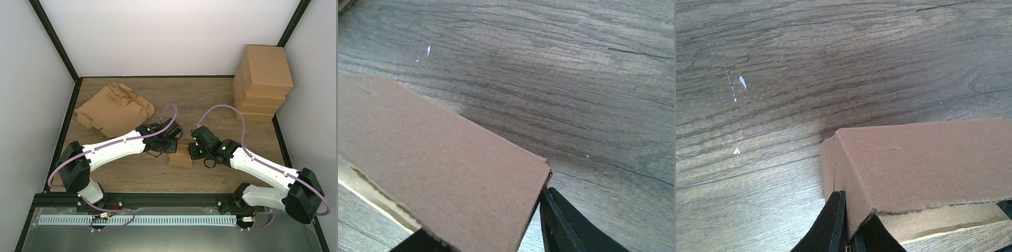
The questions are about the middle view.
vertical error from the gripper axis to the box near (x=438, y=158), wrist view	Up by 26 mm
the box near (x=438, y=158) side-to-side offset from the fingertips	Left by 28 mm
